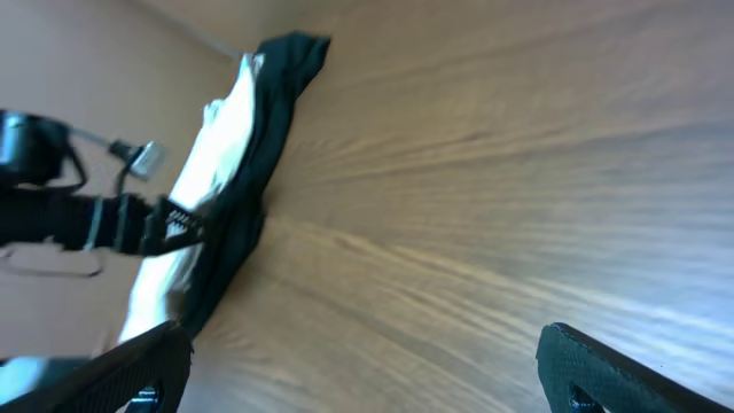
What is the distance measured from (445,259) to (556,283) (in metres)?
0.091

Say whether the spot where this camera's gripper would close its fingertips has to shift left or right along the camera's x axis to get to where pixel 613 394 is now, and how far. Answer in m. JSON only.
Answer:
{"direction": "right", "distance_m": 0.046}

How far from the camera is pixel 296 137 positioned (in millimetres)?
582

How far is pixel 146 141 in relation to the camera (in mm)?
886

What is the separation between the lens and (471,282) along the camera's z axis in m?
0.296

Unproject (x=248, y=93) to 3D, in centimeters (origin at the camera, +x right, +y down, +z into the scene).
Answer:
(-20.8, -20.1, 66.9)

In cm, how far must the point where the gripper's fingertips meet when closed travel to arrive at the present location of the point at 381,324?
25.9

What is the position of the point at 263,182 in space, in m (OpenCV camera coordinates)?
(-0.159, -0.035, 0.590)

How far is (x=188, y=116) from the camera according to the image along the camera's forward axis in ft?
3.074

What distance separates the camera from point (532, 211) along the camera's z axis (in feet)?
0.925

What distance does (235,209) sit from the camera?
1.906 feet

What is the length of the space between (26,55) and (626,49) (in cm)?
100.8

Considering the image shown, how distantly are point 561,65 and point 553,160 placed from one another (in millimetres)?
88

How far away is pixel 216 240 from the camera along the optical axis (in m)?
0.594

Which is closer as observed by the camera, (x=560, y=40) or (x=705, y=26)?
(x=705, y=26)

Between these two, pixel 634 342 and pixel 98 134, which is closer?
pixel 634 342

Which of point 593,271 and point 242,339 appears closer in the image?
point 593,271

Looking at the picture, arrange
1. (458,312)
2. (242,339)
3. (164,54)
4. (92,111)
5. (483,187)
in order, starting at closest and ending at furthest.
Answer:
(458,312)
(483,187)
(242,339)
(92,111)
(164,54)

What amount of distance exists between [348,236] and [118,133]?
72.6 cm

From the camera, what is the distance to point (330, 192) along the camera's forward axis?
1.538 feet

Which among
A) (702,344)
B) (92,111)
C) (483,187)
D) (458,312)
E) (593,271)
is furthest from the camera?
(92,111)

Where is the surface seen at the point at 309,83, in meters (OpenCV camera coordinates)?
(-0.091, -0.203, 0.619)

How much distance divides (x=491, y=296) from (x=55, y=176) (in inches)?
17.16

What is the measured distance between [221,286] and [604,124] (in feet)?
1.723

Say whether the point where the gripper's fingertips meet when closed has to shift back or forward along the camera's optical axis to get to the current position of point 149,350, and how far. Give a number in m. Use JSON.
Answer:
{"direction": "back", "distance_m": 0.018}

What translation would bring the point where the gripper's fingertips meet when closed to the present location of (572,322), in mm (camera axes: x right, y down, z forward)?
(135, 41, 143)

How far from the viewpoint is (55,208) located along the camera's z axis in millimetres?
371
